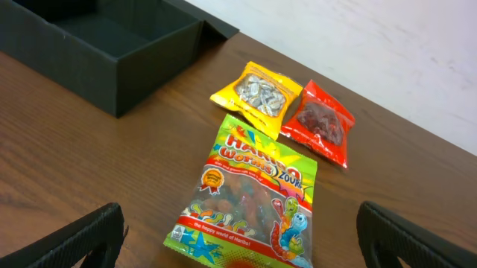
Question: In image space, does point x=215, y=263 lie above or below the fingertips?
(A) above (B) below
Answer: B

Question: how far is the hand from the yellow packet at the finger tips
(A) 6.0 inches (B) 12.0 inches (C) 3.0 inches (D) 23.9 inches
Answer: B

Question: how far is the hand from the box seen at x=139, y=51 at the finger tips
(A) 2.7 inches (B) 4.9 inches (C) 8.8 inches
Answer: C

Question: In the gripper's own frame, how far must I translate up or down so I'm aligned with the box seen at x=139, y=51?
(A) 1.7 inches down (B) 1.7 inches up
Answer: B

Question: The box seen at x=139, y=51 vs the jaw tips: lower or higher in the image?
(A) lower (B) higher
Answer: B

